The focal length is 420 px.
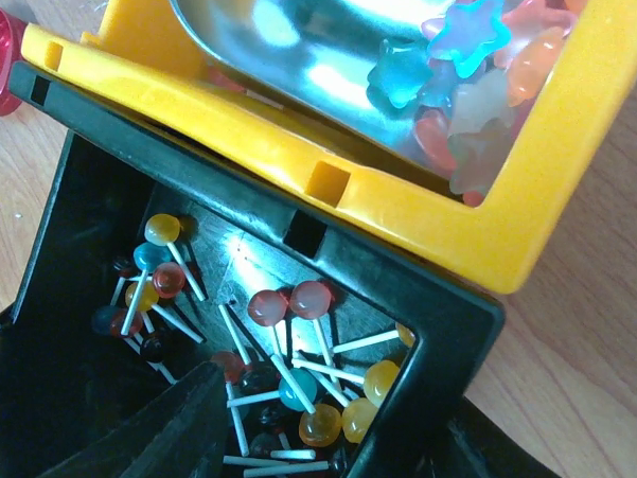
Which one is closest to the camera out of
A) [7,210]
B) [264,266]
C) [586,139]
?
[586,139]

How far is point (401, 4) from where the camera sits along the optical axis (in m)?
0.12

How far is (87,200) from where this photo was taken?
0.571 ft

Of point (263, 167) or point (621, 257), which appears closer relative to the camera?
point (263, 167)

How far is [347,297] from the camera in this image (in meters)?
0.15

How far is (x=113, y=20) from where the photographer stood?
14.9cm

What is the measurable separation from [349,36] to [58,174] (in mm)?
125

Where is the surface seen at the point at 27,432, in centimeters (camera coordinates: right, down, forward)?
(-9.7, 6.5, 13.6)

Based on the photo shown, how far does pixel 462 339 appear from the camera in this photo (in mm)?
63

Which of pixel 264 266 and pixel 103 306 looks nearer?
pixel 264 266

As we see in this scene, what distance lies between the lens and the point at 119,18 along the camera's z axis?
0.15 metres

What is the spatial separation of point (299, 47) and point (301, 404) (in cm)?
11.9

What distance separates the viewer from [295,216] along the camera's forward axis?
7.5cm

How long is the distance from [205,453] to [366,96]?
0.328 feet

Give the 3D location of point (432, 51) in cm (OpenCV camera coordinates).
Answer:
(3.1, -5.1, 11.3)

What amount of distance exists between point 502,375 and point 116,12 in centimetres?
18.2

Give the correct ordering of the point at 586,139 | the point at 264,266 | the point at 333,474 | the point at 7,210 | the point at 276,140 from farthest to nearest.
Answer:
the point at 7,210 > the point at 264,266 > the point at 333,474 > the point at 276,140 > the point at 586,139

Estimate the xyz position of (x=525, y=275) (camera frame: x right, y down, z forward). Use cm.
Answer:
(3.0, 0.5, 6.0)

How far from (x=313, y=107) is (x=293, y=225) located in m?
0.06

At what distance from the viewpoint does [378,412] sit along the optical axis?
70 mm

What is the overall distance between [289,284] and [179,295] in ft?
0.18

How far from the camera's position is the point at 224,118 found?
83mm

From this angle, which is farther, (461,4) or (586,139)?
(461,4)
